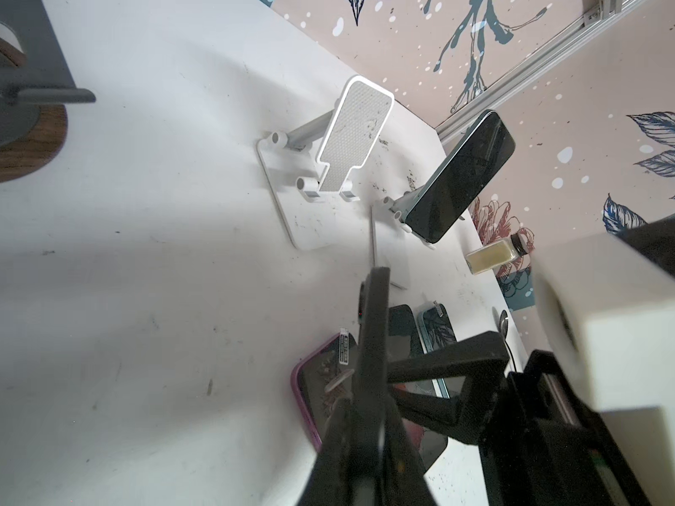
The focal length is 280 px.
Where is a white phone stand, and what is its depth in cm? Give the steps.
Location: (312, 187)
Opposite edges: (264, 138), (351, 170)
Size in pixels = sqrt((351 - 264)^2 + (170 - 138)^2) = 93 px
True size ≈ 8.9 cm
Depth = focal length * true size / size in pixels = 280 * 8.9 / 93 = 26.8 cm
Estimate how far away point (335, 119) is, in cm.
21.4
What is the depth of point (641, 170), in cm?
57.9
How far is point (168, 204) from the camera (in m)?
0.194
